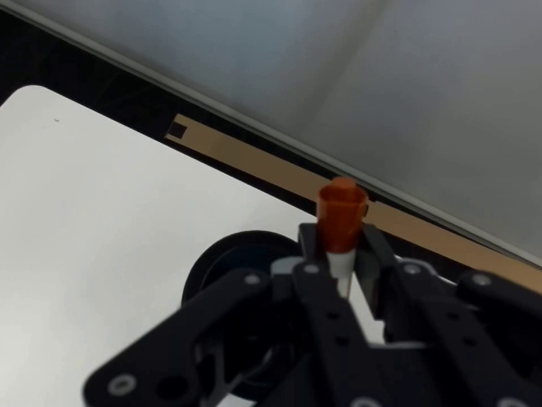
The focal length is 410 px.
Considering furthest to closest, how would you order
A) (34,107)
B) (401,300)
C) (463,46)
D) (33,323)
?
1. (463,46)
2. (34,107)
3. (33,323)
4. (401,300)

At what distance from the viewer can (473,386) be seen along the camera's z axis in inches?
2.93

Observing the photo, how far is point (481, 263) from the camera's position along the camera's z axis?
146.9 cm

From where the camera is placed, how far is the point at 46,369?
280 mm

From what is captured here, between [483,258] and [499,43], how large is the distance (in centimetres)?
84.2

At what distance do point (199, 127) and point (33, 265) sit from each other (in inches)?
41.16

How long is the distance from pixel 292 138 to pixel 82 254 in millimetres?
1086

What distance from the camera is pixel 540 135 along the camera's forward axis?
1.055 meters

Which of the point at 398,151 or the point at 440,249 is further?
the point at 440,249

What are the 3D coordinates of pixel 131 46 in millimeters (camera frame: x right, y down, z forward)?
(-413, -466, 1220)

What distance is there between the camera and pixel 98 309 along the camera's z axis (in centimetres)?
30.5

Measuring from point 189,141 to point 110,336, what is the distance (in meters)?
1.028

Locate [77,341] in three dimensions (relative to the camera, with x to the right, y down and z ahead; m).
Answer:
(-0.139, 0.098, 0.293)

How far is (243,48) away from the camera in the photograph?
1.103 m

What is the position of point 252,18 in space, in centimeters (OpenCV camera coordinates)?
(-4.5, -45.1, 101.1)

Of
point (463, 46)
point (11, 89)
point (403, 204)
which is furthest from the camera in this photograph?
point (403, 204)

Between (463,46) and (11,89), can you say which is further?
(11,89)

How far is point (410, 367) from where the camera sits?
0.090m

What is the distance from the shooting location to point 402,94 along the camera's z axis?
3.532ft

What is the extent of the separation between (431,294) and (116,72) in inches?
54.29

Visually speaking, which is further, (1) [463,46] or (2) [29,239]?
(1) [463,46]

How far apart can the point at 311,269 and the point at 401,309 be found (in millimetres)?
28

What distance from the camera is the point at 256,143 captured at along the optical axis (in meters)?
1.356
